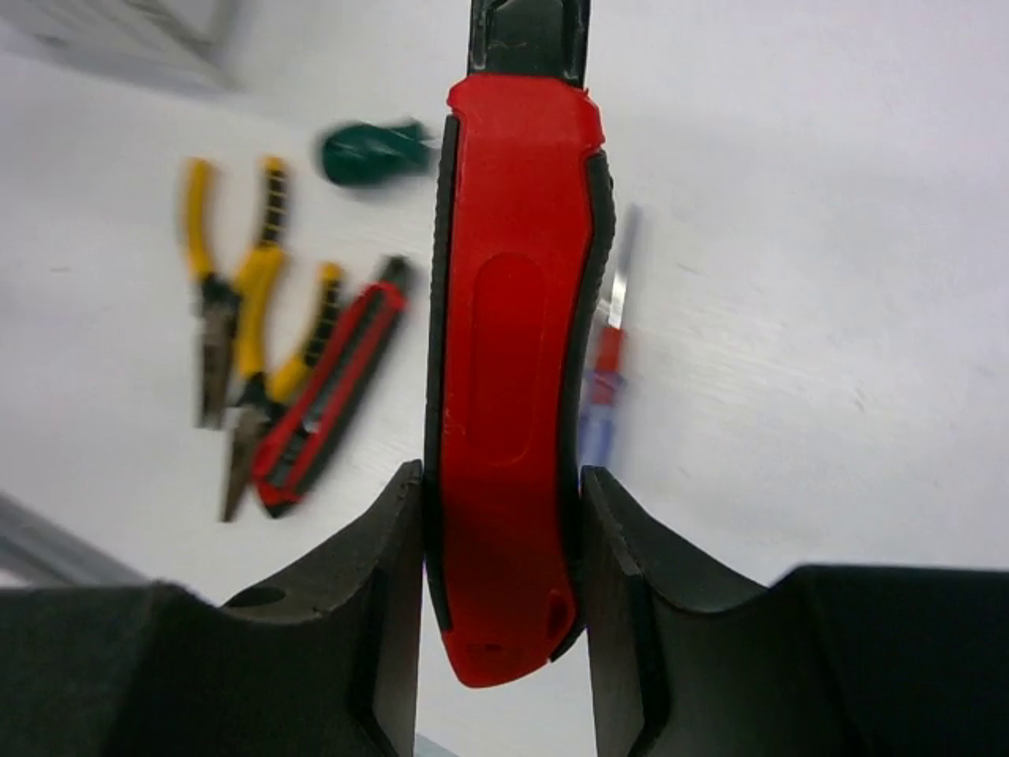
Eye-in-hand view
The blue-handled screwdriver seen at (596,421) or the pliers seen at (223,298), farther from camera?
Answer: I think the pliers.
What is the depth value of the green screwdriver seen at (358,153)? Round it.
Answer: Depth: 32cm.
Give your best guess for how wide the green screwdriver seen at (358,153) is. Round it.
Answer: I'd put it at 3cm.
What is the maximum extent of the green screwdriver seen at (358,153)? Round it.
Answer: Roughly 6cm at its longest.
